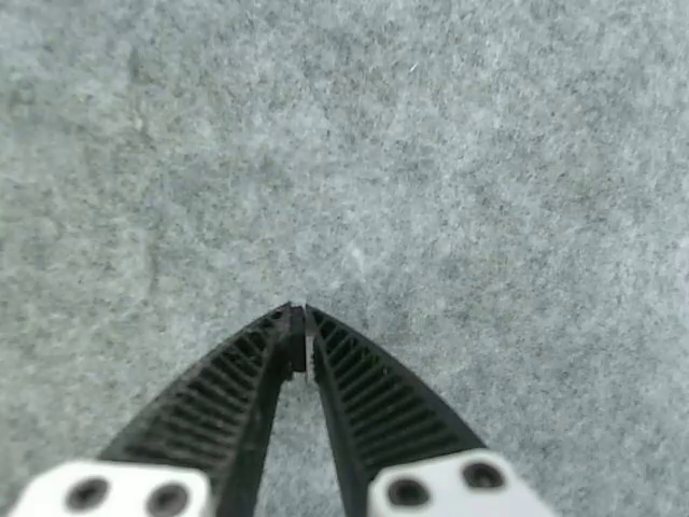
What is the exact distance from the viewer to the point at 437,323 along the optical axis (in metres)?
0.142

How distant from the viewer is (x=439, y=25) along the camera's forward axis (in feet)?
0.450

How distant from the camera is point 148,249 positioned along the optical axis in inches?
4.94

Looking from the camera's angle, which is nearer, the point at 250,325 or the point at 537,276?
the point at 250,325

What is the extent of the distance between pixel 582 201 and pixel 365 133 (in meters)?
0.070

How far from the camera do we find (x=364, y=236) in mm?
137

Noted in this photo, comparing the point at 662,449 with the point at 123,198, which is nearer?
the point at 123,198

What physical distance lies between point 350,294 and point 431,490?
68mm

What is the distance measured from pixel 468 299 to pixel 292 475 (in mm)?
71

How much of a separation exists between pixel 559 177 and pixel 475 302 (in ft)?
0.147

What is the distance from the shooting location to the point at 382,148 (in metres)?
0.136

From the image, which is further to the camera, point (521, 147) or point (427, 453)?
point (521, 147)

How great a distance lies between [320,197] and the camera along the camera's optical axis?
0.437 feet

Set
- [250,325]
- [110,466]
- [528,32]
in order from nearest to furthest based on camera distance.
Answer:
[110,466]
[250,325]
[528,32]

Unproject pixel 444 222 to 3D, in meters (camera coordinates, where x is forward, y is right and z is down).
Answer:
(0.141, 0.031, -0.009)

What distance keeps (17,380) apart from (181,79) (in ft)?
0.283

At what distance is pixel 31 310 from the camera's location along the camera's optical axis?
0.401 feet

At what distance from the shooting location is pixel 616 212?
0.150 meters

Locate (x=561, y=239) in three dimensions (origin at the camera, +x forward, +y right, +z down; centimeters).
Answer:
(14.7, 6.7, -0.4)

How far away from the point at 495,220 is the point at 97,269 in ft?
0.359

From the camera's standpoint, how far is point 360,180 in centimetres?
13.5

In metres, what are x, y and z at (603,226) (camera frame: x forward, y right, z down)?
(0.149, 0.081, -0.008)

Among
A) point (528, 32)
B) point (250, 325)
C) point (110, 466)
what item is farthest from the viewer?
point (528, 32)
